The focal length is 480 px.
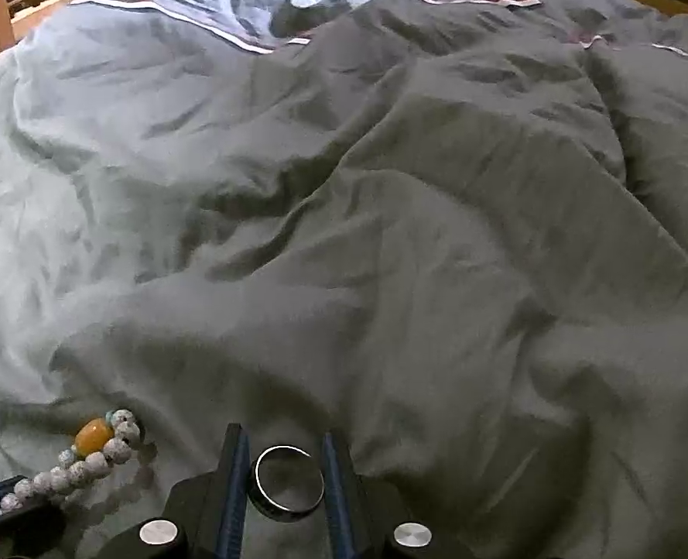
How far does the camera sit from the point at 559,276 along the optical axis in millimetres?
148

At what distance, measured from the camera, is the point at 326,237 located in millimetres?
196

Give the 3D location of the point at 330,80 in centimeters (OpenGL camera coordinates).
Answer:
(-0.6, 12.3, -27.8)

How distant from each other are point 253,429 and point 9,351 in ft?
0.370

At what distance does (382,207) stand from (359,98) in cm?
10.4

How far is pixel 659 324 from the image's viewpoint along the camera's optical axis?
12.1 centimetres

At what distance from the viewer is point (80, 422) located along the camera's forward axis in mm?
142

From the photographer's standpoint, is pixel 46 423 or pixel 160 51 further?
pixel 160 51

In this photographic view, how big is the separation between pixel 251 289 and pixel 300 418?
0.207 feet

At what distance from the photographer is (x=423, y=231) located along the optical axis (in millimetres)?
170

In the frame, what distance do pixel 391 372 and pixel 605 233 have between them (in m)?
0.089

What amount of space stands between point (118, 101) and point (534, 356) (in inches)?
13.06

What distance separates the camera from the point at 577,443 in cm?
11.1

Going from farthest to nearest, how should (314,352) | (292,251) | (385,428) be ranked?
(292,251) > (314,352) > (385,428)

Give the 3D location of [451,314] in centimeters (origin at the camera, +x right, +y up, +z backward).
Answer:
(3.3, -1.0, -14.2)

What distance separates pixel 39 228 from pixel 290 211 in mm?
145

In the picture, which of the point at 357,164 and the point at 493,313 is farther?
the point at 357,164

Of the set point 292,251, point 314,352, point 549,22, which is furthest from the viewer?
point 549,22

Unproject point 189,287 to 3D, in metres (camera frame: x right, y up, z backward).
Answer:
(-0.067, -0.003, -0.203)

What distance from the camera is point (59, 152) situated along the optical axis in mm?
255

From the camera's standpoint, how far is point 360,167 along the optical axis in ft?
0.706

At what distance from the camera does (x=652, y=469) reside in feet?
0.300

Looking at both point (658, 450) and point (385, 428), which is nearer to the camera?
point (658, 450)
